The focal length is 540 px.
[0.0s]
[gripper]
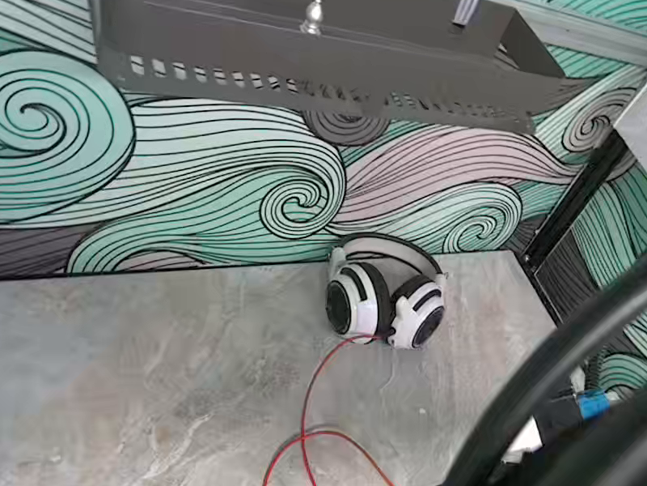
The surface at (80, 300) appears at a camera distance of 68.7 cm.
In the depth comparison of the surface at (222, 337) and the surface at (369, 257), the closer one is the surface at (222, 337).
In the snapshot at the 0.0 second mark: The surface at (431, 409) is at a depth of 69.6 cm.
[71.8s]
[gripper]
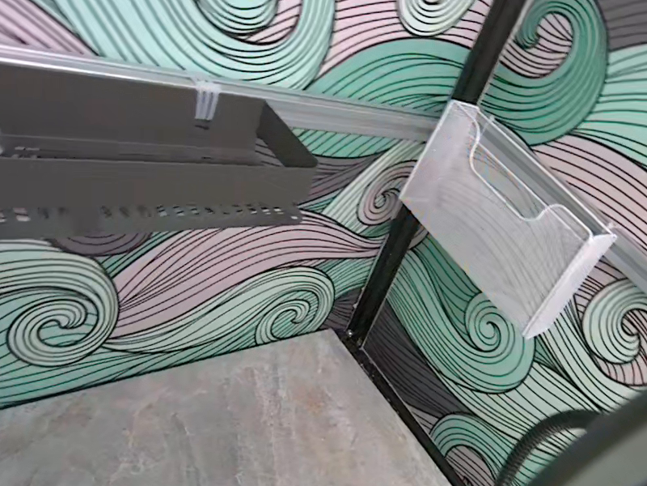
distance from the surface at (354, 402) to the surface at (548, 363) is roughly 31.0 cm
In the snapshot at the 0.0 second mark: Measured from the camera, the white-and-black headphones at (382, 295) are 68.1 cm away.
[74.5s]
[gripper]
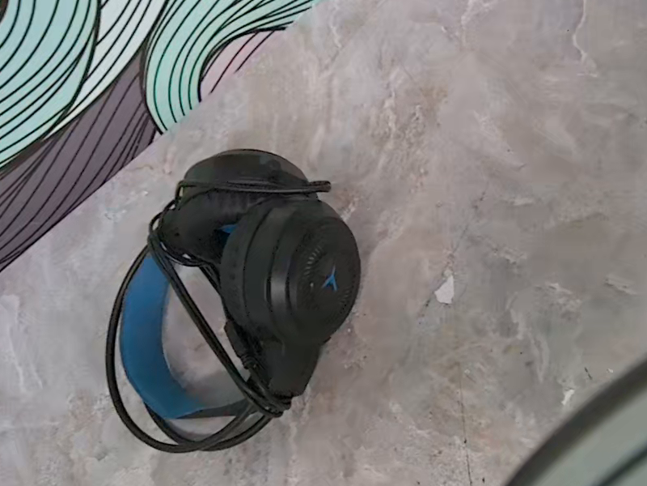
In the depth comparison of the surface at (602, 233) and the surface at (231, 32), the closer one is the surface at (602, 233).
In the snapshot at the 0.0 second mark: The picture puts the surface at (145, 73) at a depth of 41.8 cm.
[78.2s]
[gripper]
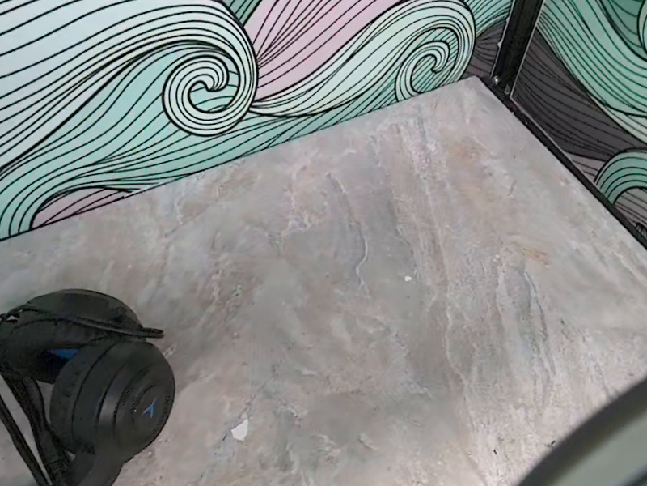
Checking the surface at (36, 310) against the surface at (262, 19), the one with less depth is the surface at (36, 310).
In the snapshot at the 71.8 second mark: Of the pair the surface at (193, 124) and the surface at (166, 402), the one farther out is the surface at (166, 402).
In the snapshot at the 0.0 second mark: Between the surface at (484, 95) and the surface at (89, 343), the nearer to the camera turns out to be the surface at (484, 95).
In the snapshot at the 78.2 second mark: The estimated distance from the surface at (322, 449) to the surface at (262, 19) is 44.9 cm.
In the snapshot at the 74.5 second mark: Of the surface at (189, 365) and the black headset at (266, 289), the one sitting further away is the surface at (189, 365).
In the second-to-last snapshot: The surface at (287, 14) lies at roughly 58.8 cm from the camera.
